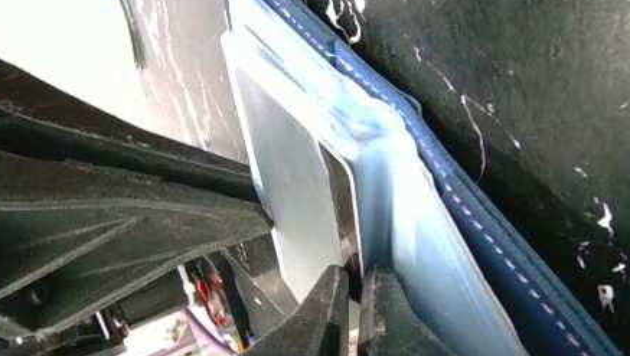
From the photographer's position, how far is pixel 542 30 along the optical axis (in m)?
0.082

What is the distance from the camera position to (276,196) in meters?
0.179

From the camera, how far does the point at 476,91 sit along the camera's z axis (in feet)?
0.330

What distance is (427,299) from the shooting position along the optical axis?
0.389ft

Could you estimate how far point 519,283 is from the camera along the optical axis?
9.4 cm

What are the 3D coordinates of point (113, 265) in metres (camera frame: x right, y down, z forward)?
(-0.060, 0.027, 0.194)

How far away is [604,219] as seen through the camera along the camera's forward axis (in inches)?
3.29

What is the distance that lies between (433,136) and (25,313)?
13.9cm

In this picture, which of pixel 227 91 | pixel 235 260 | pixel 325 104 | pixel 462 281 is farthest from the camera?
pixel 235 260

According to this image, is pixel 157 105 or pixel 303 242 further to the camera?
pixel 157 105

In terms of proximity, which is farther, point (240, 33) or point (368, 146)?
point (240, 33)

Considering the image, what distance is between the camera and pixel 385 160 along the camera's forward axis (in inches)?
4.86

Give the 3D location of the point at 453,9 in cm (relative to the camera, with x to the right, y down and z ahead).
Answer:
(2.2, -2.7, 9.8)

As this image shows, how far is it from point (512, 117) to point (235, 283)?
318mm

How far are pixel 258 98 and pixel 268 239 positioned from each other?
10.4 cm

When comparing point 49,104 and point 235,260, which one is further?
point 235,260

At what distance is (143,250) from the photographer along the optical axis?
0.621 ft

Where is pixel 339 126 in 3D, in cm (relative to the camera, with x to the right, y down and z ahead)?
(0.5, -1.1, 13.1)

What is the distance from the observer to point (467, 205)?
0.103 m

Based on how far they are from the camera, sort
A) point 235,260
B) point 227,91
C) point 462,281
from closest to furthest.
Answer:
point 462,281, point 227,91, point 235,260

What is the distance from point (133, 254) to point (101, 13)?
0.278m

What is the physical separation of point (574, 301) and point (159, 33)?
25.9 cm
